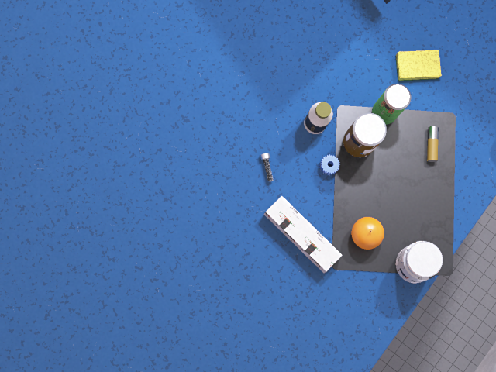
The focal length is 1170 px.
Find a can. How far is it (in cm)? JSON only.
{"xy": [364, 135], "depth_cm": 226.2}
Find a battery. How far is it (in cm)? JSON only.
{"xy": [432, 143], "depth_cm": 237.5}
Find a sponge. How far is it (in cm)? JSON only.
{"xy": [418, 65], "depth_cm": 239.9}
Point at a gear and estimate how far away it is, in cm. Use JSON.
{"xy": [326, 167], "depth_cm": 234.7}
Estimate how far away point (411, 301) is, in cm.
234.0
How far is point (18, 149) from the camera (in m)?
2.33
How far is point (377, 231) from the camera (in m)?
2.30
